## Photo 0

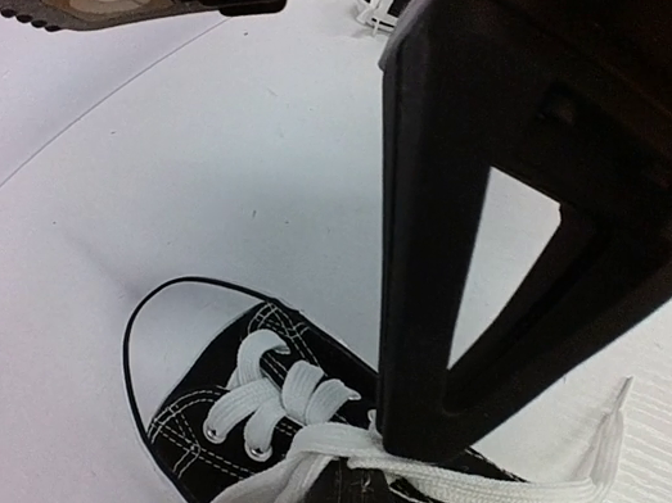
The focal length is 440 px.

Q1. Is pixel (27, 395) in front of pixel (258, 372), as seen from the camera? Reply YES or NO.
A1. NO

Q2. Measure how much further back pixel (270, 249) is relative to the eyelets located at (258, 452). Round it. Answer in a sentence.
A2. The front-to-back separation from the eyelets located at (258, 452) back to pixel (270, 249) is 11 cm.

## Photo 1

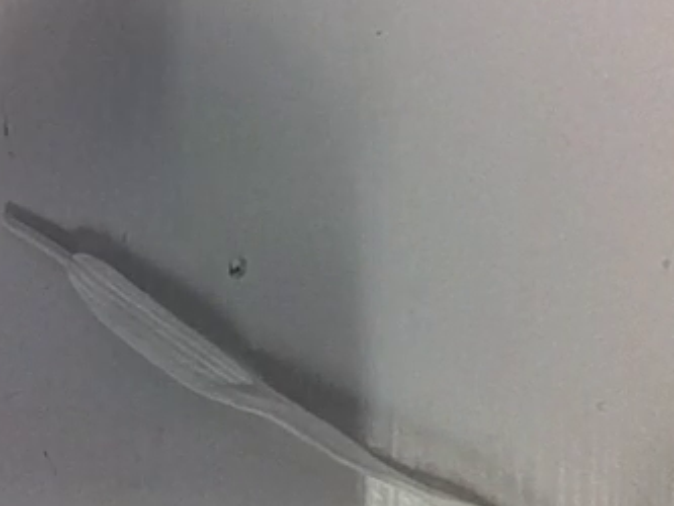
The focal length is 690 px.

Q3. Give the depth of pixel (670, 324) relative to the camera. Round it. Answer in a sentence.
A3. From the viewpoint of this photo, pixel (670, 324) is 17 cm away.

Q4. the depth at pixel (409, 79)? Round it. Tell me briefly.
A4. Along the camera's viewing axis, pixel (409, 79) is 16 cm out.

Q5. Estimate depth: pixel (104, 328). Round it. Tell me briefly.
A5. In camera coordinates, pixel (104, 328) has a depth of 14 cm.

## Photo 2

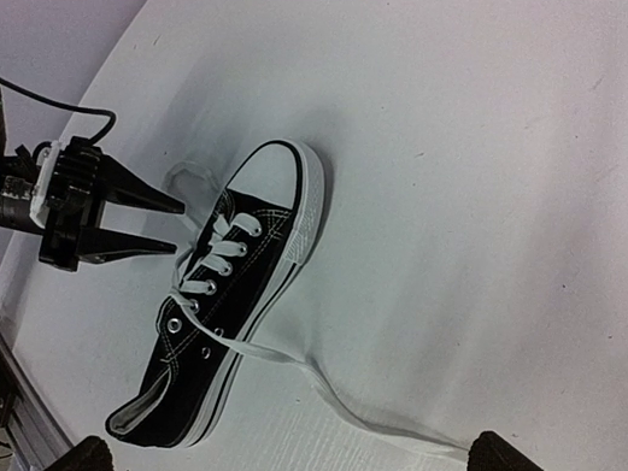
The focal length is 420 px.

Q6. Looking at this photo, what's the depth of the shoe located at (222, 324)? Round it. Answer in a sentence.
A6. The shoe located at (222, 324) appears at a camera distance of 27 cm.

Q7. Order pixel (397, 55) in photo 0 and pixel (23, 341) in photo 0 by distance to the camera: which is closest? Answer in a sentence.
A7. Comparing how far pixel (397, 55) in photo 0 and pixel (23, 341) in photo 0 are from the camera, the nearer is pixel (397, 55) in photo 0.

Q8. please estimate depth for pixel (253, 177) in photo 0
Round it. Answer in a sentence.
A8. From where the picture was taken, pixel (253, 177) in photo 0 is about 28 cm away.

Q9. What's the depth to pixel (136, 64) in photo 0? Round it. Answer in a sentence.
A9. Looking through the camera, pixel (136, 64) in photo 0 is about 52 cm away.

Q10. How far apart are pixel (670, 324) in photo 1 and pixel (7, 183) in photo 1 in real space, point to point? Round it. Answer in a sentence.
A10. The segment joining pixel (670, 324) in photo 1 and pixel (7, 183) in photo 1 has a length of 17 cm.

